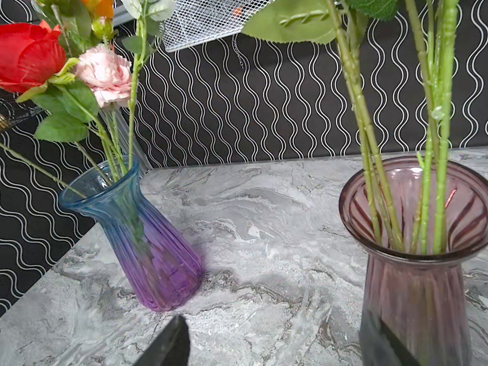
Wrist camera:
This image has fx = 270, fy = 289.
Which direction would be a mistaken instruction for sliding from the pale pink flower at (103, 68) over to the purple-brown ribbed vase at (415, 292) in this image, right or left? left
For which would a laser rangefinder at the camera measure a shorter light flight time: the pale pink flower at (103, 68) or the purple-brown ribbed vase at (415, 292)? the purple-brown ribbed vase
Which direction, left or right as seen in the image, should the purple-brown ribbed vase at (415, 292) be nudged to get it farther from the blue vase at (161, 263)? right
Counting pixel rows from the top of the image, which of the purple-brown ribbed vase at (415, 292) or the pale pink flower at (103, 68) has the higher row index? the purple-brown ribbed vase
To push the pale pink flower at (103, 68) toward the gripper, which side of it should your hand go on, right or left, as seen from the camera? left
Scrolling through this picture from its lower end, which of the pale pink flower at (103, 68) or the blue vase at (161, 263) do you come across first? the blue vase
